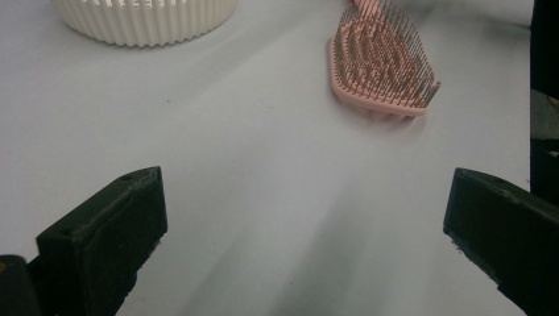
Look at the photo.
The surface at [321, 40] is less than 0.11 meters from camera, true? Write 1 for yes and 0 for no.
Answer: 0
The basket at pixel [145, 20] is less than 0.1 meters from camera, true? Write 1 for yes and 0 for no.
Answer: 0
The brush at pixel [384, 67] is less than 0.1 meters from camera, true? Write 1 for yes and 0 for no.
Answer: 0
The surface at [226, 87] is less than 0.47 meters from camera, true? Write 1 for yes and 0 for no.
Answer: 1
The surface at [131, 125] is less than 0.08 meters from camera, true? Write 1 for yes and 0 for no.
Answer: 0
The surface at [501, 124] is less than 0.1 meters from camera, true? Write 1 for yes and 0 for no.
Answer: 0
